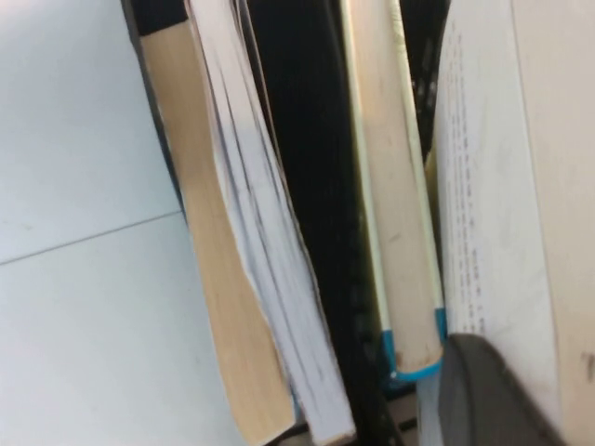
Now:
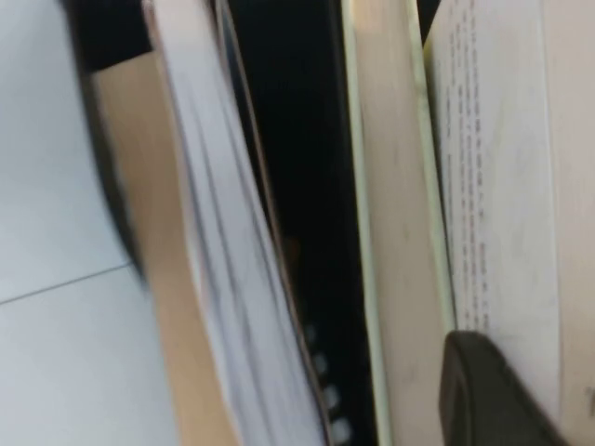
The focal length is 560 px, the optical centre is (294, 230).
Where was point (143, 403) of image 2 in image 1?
[133, 358]
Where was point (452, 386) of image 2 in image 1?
on the gripper
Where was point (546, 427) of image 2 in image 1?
on the gripper
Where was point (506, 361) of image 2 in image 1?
on the gripper
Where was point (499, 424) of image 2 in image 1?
on the gripper
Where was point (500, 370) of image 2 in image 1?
on the gripper
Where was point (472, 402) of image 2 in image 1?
on the gripper
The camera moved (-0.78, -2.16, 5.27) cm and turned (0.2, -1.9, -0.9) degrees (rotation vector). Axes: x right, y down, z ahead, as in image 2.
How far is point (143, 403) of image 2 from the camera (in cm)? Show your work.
In image 1: (133, 358)
Lens distortion: small
Without the rotation = (133, 358) rotated by (-0.2, 1.9, 0.9) degrees = (151, 357)
Parallax in y = 357 - 403 = -46 px
Pixels from centre = 357 - 230 = 127 px
Depth = (focal length * move down - pixels from centre * move ahead) / parallax = (560 * (-2.16) - 127 * 5.27) / (-46) = (-1209.6 - 669.29) / (-46) = -1878.89 / (-46) = 40.8 cm
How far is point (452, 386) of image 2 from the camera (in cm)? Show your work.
In image 1: it moves with the camera, so can't triangulate
Depth by eye ~ 10.3 cm
